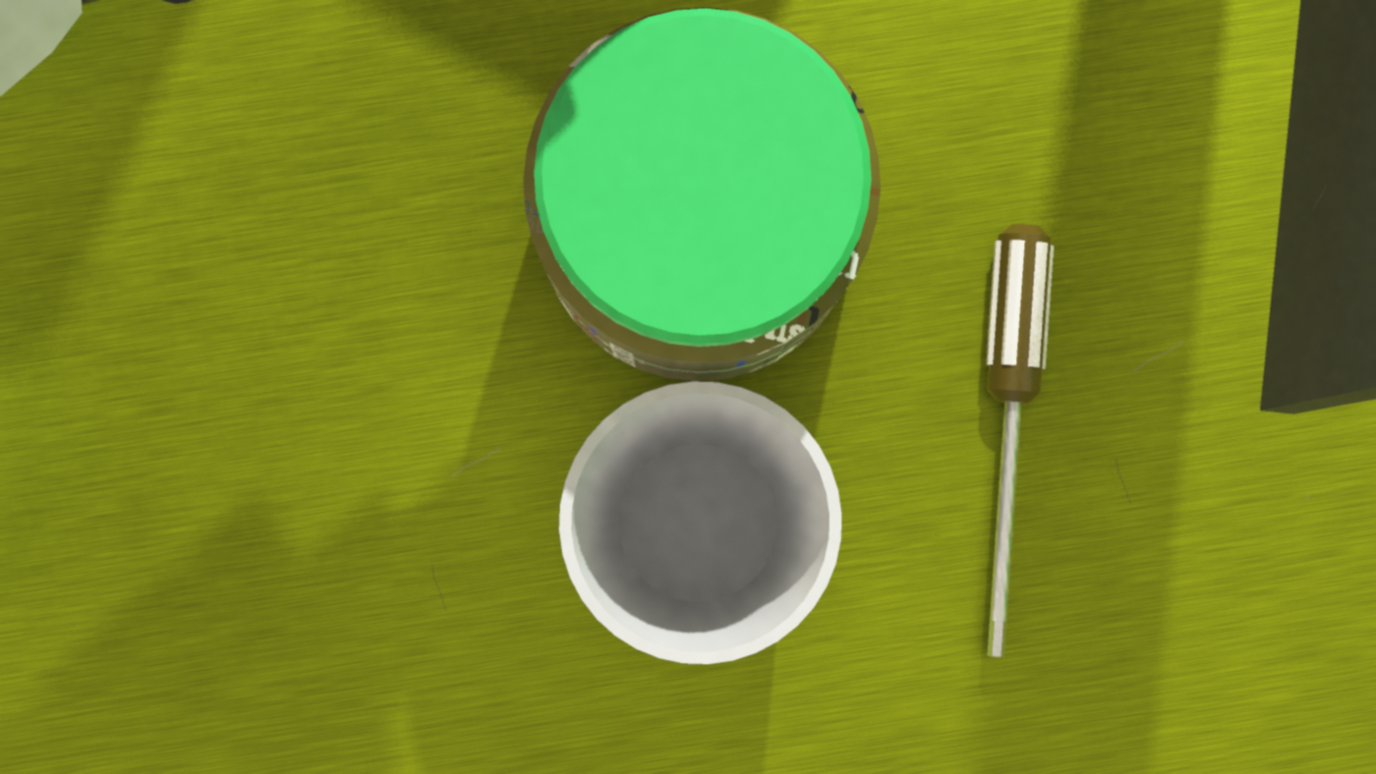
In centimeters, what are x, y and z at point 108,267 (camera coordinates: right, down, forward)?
(-16.4, -3.4, 84.4)

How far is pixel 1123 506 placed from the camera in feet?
2.764

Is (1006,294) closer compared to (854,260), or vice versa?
(854,260)

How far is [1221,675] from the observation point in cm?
84.0

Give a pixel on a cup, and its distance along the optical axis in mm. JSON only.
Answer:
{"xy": [700, 523], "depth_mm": 838}

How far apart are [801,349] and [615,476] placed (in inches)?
2.77

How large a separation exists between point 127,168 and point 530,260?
0.384 ft

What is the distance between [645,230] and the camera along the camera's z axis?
727mm

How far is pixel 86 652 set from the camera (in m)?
0.839

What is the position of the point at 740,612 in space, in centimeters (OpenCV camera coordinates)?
(1.4, 6.1, 80.5)

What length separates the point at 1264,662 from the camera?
2.758 feet

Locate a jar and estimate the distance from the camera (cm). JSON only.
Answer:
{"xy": [701, 192], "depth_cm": 72.7}

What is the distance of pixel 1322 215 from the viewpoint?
0.656 metres

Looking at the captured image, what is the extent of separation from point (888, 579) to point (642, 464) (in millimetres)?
77

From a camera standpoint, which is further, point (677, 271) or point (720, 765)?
point (720, 765)

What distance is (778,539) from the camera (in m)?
0.832

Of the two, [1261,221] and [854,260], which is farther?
[1261,221]

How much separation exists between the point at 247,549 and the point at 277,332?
6.2 cm

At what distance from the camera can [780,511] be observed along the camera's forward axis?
83.0cm
